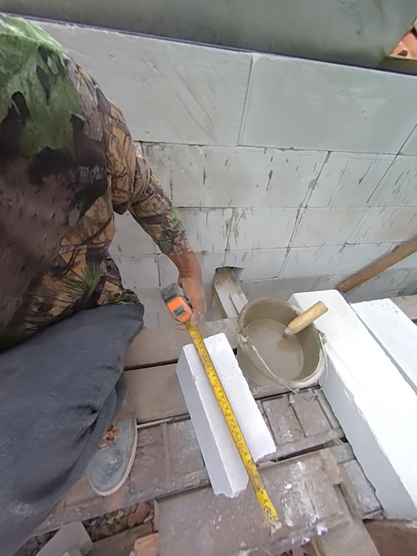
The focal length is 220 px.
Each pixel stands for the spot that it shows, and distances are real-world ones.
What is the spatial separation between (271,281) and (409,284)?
1092mm

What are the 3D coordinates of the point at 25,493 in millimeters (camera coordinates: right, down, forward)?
(-119, 141, 143)

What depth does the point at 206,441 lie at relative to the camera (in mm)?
539

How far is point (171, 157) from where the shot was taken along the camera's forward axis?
66.2 cm

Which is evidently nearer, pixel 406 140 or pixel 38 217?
pixel 38 217

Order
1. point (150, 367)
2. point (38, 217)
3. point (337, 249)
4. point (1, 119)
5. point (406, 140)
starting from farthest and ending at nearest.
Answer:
point (337, 249) → point (406, 140) → point (150, 367) → point (38, 217) → point (1, 119)

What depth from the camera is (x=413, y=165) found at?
2.760ft

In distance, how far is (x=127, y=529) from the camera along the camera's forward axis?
1.647 meters

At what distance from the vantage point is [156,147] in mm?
633

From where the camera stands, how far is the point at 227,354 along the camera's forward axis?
46.4 centimetres

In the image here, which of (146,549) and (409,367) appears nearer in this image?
(146,549)

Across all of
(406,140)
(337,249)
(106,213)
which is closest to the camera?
(106,213)

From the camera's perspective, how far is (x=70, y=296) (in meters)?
0.232

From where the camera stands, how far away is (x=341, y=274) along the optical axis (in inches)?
49.77

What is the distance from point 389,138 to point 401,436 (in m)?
0.891

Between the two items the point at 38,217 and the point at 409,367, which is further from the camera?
the point at 409,367

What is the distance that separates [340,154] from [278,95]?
31.2cm

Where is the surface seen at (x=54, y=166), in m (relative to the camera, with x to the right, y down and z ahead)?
(-0.104, -0.076, 0.149)

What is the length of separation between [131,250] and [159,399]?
567 mm

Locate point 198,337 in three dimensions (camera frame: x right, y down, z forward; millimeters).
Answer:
(-21, 128, 471)

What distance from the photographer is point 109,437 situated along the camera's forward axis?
1.506 feet

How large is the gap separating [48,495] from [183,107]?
0.736 meters

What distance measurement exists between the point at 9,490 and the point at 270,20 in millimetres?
986
